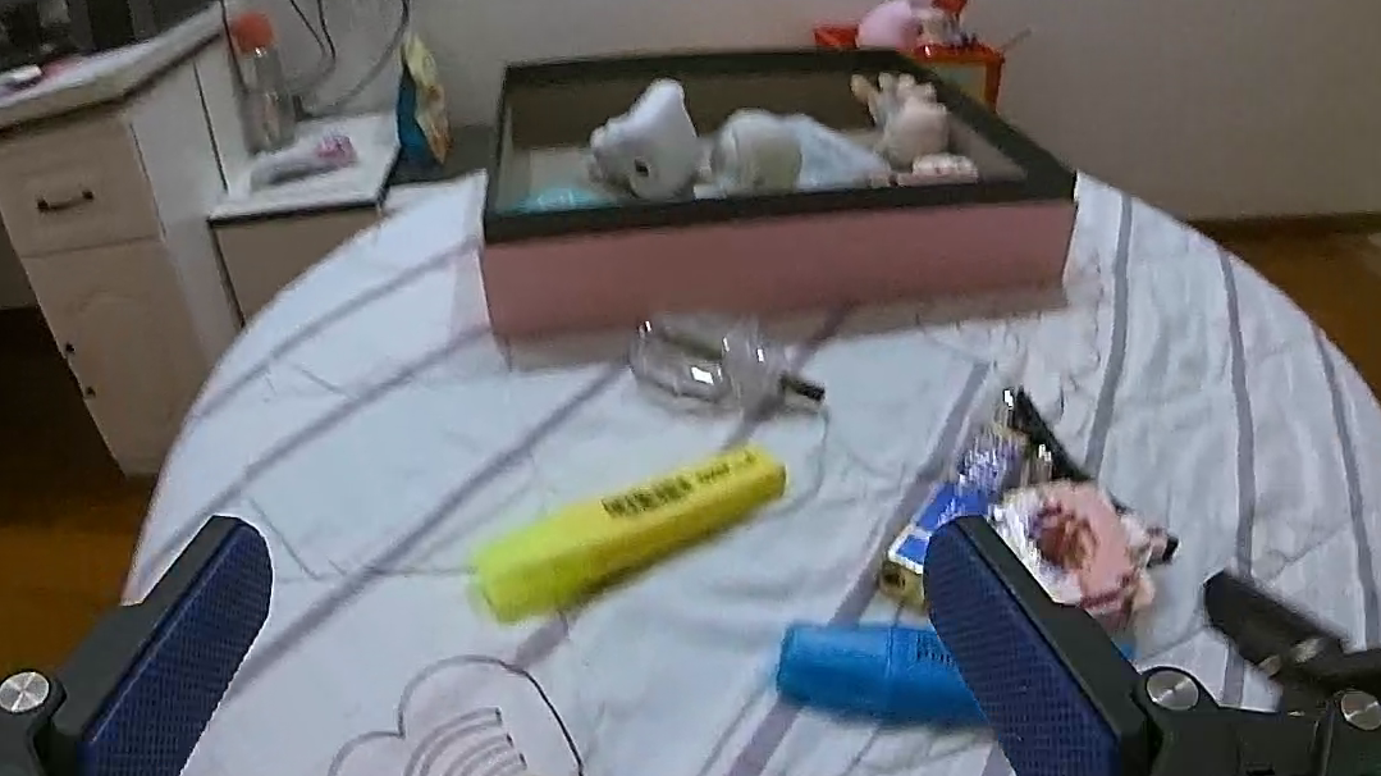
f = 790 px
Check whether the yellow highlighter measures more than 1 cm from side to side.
yes
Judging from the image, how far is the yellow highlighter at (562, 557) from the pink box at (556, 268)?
about 13.5 cm
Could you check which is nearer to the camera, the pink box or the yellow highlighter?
the yellow highlighter
